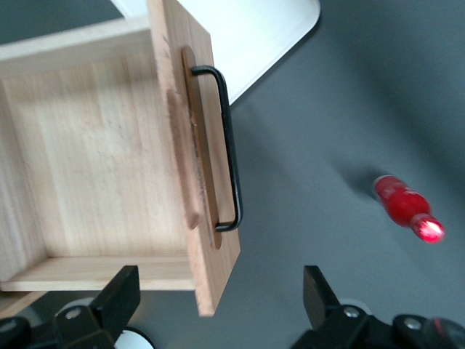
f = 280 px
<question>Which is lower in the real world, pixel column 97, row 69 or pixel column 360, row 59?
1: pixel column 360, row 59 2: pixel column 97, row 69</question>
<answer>1</answer>
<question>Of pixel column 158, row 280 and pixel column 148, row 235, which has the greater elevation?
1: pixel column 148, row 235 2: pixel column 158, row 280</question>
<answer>2</answer>
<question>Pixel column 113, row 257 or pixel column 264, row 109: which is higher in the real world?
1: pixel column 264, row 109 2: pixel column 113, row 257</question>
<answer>2</answer>
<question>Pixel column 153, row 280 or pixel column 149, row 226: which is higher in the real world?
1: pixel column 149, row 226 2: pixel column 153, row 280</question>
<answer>2</answer>
